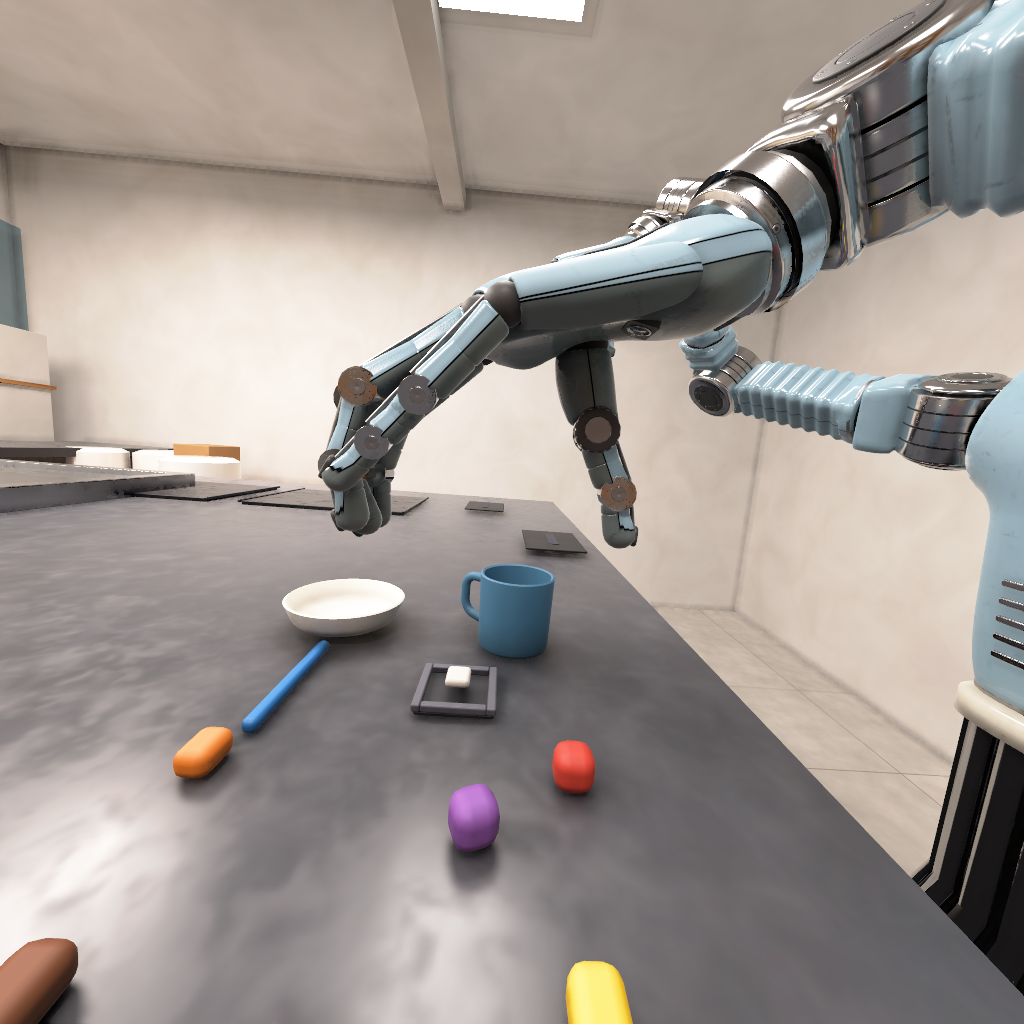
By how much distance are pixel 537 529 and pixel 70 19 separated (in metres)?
3.25

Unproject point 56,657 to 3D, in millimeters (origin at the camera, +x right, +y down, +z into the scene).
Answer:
(-432, 138, 401)

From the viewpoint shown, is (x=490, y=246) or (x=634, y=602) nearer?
(x=634, y=602)

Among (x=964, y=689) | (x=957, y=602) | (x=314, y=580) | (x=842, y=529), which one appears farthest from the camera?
(x=842, y=529)

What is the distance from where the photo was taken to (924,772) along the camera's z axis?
1724 mm

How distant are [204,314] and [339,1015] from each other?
13.172 feet

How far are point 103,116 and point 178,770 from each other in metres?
4.14

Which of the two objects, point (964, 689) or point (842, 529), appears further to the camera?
point (842, 529)

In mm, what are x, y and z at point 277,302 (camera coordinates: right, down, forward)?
(-1721, -1537, 3096)

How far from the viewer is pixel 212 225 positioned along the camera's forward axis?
301.6 cm

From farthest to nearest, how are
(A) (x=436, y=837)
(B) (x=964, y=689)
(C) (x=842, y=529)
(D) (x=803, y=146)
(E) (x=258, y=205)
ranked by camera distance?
(E) (x=258, y=205)
(C) (x=842, y=529)
(B) (x=964, y=689)
(A) (x=436, y=837)
(D) (x=803, y=146)

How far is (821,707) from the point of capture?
84.60 inches

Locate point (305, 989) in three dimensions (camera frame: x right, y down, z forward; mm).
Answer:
(-85, 197, 174)

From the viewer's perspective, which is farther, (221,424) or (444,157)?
(221,424)

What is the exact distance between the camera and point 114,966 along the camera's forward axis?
0.18 metres

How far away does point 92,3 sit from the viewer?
1.88 meters

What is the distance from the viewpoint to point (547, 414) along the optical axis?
3244mm

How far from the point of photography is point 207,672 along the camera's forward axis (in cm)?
39.5

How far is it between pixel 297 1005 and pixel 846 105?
0.41 m

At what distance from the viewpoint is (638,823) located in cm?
26.6

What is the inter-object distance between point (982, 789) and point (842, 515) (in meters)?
2.53

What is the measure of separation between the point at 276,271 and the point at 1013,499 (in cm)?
386.1

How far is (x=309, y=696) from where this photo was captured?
370 millimetres
